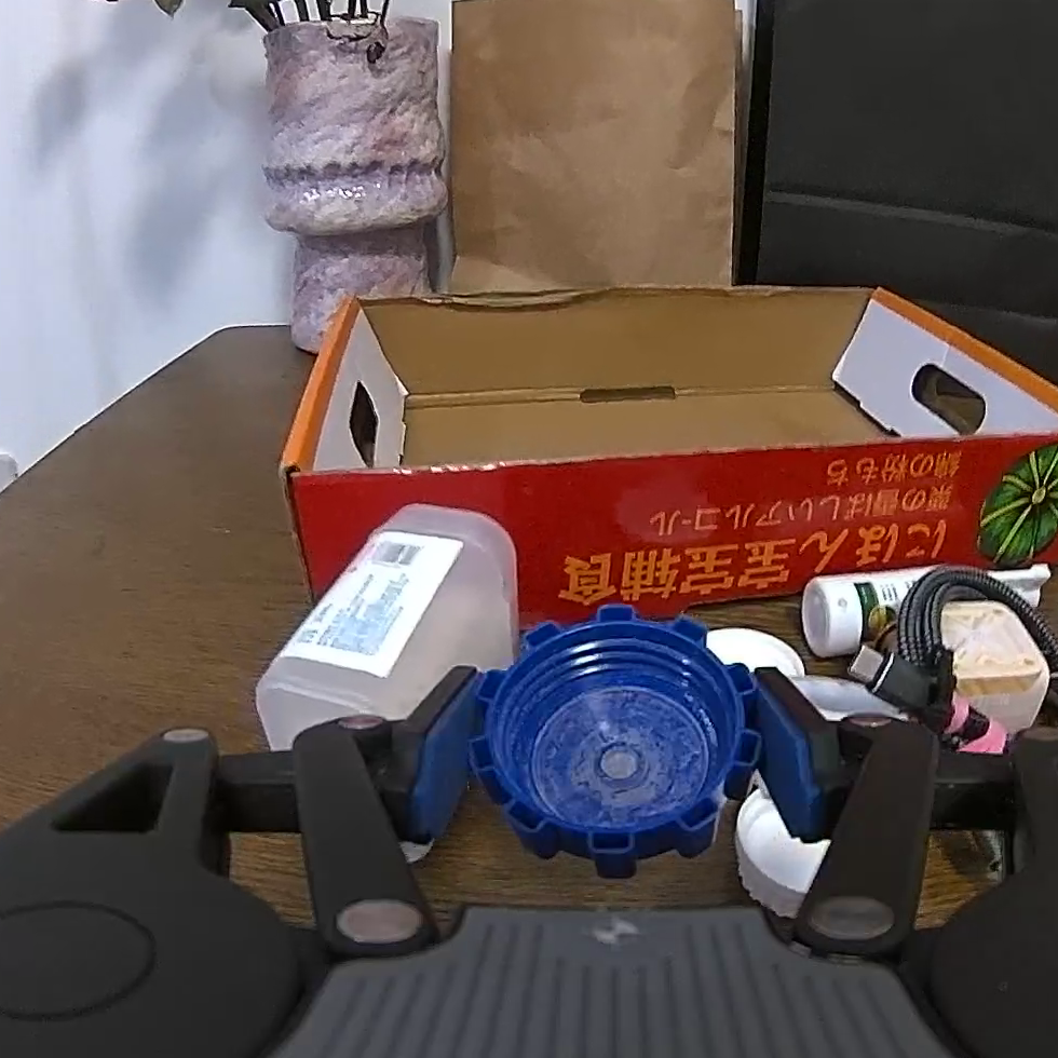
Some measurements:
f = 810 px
Suppose the blue ridged cap @ (613, 738) and the white tube were shifted, keeping their distances from the camera, so it looked straight through both. Which would be in front, the blue ridged cap @ (613, 738) or the white tube? -> the blue ridged cap
To decrease the gap between the blue ridged cap @ (613, 738) and the vase by moving only the blue ridged cap @ (613, 738), do I sweep it right or left in the image? -> left
If the photo were rotated 90 degrees clockwise, would the white tube appear below or above the vase? -> below
Which would a tape measure from the camera show a smaller reading for, the vase or the white tube? -> the white tube
Does dragging the red cardboard box @ (775, 490) rightward take it away from the middle of the image? -> yes
Suppose wrapping paper unrolled sideways across the frame reached the blue ridged cap @ (613, 738) first and the white tube second. Which edge, right or left, did it start at? -> left
